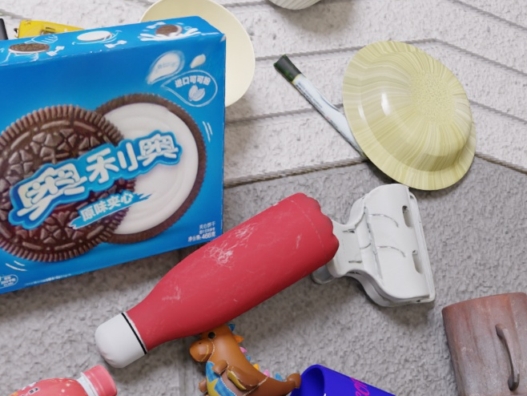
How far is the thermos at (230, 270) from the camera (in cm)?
67.6
